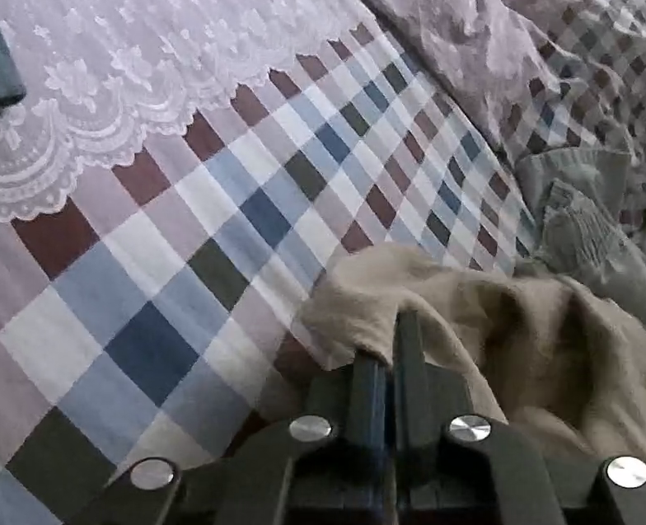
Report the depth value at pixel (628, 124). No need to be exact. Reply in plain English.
The camera is 66 centimetres from pixel (628, 124).
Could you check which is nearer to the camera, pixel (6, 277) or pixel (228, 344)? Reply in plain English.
Pixel (6, 277) is closer.
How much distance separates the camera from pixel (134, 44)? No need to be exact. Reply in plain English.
I'd estimate 21 centimetres.
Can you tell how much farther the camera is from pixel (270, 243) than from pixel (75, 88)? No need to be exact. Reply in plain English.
About 6 centimetres further away.
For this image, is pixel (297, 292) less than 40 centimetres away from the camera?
yes
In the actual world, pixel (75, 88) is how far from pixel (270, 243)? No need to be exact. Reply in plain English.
Somewhere around 11 centimetres.
